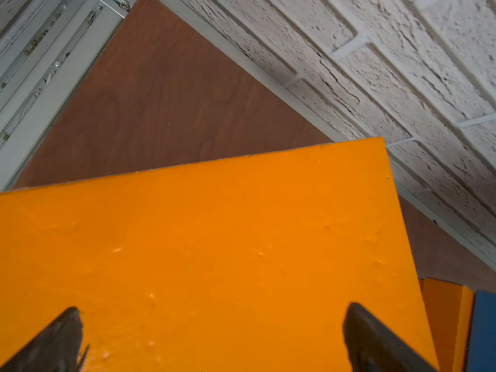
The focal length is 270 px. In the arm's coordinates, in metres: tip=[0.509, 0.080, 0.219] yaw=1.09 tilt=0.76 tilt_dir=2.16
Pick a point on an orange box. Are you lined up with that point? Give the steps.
Orange box: at (212, 263)
Where the gripper would land if lowered straight down: (164, 272)
Gap right in the image ≈ 0.030 m
Gap up in the image ≈ 0.003 m
Image right, in the arm's axes = (cos(yaw), sin(yaw)) = (cos(1.09), sin(1.09)) = (0.462, 0.887)
Image up, in the arm's axes = (-sin(yaw), cos(yaw)) = (-0.887, 0.462)
Move = gap right · image right + gap up · image up = 0.030 · (0.462, 0.887) + 0.003 · (-0.887, 0.462) = (0.011, 0.028) m
Goal = tip + move = (0.509, 0.080) + (0.011, 0.028) = (0.520, 0.108) m
Distance to move = √(0.011² + 0.028²) = 0.030 m
Lined up (within 0.02 m)? 0.030 ≥ 0.02, so no
